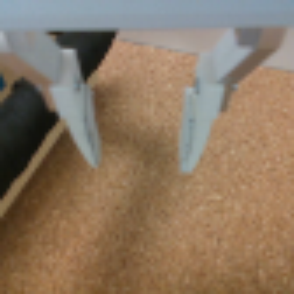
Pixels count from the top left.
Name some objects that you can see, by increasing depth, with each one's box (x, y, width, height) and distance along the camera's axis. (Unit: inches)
1. black cylindrical object: [0, 80, 56, 116], 7.7 in
2. black cylindrical object: [56, 32, 60, 48], 9.3 in

